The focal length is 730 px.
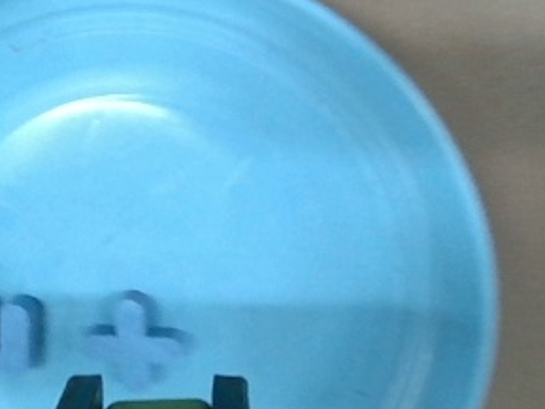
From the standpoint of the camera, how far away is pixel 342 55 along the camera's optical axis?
0.608 feet

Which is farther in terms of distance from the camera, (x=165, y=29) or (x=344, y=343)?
(x=344, y=343)

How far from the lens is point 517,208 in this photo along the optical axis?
223 mm

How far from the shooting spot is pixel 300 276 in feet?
0.718

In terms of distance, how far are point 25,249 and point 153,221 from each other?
40mm

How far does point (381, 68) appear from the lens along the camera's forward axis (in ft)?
0.590

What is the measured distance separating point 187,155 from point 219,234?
2.5cm

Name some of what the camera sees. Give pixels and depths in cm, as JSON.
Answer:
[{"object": "blue plate", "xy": [421, 200], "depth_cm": 20.2}]

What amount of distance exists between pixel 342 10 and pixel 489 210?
7.3 centimetres

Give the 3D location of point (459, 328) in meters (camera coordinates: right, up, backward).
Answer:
(0.050, -0.034, -0.206)

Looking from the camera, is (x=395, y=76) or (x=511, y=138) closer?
(x=395, y=76)

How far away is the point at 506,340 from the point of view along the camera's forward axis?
23.3 centimetres

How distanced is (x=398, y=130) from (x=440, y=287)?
0.152 feet

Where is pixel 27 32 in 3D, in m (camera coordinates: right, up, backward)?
(-0.067, 0.047, -0.194)

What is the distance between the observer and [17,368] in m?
0.215

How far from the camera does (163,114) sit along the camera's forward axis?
8.09 inches

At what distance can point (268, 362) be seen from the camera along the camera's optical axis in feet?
0.739
